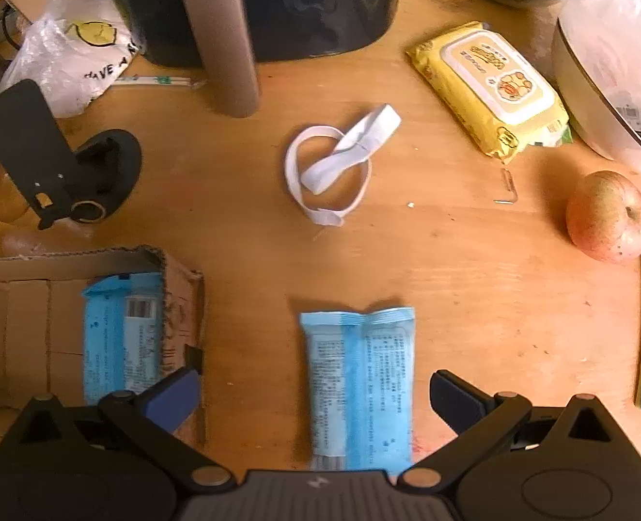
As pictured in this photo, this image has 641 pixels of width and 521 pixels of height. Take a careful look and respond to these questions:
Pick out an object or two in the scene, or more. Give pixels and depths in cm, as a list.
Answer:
- plastic bag (70,55): 22.9 cm

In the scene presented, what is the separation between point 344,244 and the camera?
0.849 ft

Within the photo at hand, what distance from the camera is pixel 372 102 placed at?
0.284 m

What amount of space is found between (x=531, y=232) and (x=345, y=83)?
7.95 inches

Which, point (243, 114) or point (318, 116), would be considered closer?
point (243, 114)

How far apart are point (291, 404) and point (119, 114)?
30.3 cm

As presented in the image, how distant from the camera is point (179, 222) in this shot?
0.864 ft

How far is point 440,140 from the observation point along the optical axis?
0.276 meters

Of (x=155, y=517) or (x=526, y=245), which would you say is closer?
(x=155, y=517)

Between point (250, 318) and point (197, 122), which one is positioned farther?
point (197, 122)

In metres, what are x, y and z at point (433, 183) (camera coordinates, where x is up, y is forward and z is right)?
(0.061, 0.268, 0.088)

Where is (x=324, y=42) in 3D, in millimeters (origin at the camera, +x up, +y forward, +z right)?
(183, 263, 4)

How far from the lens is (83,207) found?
227 millimetres

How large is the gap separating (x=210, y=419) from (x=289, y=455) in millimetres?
63

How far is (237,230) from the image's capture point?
0.858 ft

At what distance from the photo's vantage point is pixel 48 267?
0.692 ft

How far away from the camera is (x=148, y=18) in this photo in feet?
0.718

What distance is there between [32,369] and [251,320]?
0.215 metres
